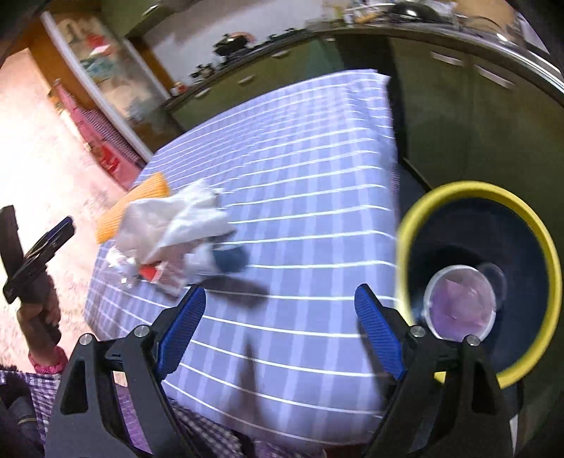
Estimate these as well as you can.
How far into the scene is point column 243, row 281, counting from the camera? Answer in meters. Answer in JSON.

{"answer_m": 0.198}

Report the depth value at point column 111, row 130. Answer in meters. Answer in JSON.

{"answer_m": 0.887}

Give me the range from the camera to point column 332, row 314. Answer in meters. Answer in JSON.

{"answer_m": 0.147}

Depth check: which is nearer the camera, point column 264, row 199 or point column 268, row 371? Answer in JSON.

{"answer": "point column 268, row 371"}

